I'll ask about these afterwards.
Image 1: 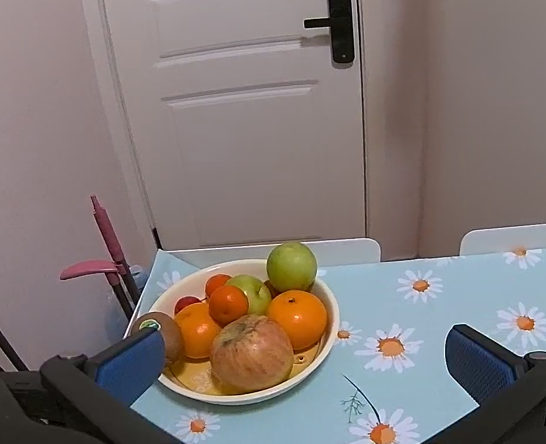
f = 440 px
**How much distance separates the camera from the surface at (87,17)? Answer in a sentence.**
The distance between the camera and the surface at (87,17) comes out to 118.6 cm.

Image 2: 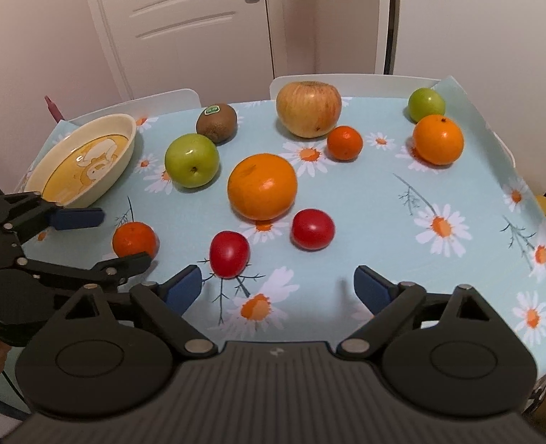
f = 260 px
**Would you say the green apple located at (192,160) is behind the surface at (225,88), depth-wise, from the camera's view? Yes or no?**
No

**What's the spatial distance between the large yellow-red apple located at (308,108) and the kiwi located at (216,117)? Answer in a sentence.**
A string stretched from the large yellow-red apple located at (308,108) to the kiwi located at (216,117) would measure 10.7 cm.

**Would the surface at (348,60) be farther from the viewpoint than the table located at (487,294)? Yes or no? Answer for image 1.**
Yes

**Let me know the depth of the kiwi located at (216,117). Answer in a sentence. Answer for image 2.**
The camera sees the kiwi located at (216,117) at a depth of 28.5 cm.

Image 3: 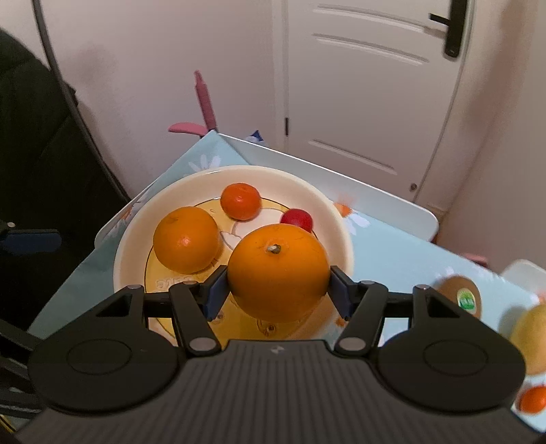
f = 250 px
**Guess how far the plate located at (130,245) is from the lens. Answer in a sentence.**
From where the picture was taken, the plate located at (130,245) is about 20.5 cm away.

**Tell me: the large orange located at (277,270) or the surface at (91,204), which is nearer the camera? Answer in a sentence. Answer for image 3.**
Checking the large orange located at (277,270) against the surface at (91,204), the one with less depth is the large orange located at (277,270).

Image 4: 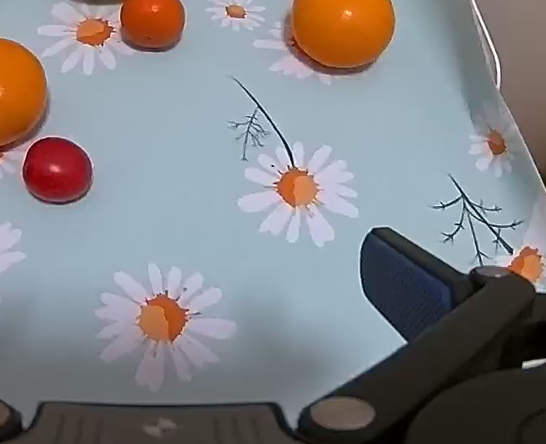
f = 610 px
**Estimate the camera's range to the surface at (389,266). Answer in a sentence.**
In this image, the depth of the surface at (389,266) is roughly 12.4 cm.

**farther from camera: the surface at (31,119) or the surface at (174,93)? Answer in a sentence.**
Of the surface at (31,119) and the surface at (174,93), the more remote from the camera is the surface at (174,93).

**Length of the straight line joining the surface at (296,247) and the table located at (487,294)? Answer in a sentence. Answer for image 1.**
The Euclidean distance from the surface at (296,247) to the table located at (487,294) measures 23.2 cm.

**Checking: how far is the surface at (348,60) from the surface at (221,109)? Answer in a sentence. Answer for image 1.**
The 3D distance between the surface at (348,60) and the surface at (221,109) comes to 42.0 cm.

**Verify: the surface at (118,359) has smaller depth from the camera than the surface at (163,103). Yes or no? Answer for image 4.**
Yes

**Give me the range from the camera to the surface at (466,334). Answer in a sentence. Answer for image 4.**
The surface at (466,334) appears at a camera distance of 7.9 cm.

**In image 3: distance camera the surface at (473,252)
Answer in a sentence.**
From the lens, the surface at (473,252) is about 63.1 cm away.

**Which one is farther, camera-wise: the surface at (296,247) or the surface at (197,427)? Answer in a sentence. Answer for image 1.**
Between the surface at (296,247) and the surface at (197,427), the one lying at greater depth is the surface at (296,247).

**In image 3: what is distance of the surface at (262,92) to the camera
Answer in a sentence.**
The surface at (262,92) sits 113.5 cm from the camera.

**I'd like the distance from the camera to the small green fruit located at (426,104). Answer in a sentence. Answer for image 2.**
The z-distance from the camera to the small green fruit located at (426,104) is 27.7 cm.

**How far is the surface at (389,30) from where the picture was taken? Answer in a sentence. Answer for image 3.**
Judging by eye, the surface at (389,30) is 72.7 cm from the camera.

